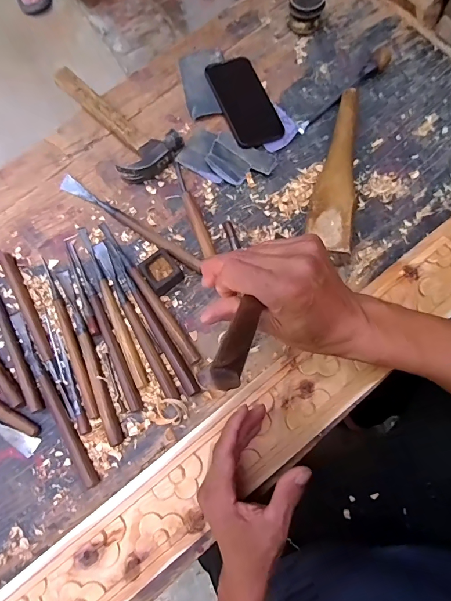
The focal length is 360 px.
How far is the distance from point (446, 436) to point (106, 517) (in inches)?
18.58

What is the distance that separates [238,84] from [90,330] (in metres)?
0.45

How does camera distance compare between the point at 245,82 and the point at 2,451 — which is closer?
the point at 2,451

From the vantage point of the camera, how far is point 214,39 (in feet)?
2.05

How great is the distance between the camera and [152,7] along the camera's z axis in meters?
1.32

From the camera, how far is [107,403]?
1.515 feet

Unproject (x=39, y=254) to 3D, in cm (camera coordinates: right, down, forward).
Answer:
(-27.3, -6.6, 53.5)

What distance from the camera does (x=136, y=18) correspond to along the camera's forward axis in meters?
1.30

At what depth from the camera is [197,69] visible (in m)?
0.60

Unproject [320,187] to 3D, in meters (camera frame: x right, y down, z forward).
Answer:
(0.129, -0.153, 0.494)

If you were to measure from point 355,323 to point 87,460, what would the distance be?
365 mm

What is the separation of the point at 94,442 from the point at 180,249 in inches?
11.13

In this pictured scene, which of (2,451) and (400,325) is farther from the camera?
(2,451)

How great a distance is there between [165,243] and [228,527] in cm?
36.4

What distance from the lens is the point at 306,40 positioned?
619 millimetres

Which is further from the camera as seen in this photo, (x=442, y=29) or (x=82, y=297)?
(x=442, y=29)

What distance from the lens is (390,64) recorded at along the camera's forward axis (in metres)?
0.60

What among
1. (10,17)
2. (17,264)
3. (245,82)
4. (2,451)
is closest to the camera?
(2,451)

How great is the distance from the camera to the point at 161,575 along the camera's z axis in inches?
16.20

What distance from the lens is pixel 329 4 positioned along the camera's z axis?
638mm

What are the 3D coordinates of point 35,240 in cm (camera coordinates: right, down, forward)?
(-28.0, -8.8, 54.1)

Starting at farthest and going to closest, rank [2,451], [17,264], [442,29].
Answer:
[442,29] → [17,264] → [2,451]

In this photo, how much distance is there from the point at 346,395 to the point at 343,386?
1.2 centimetres
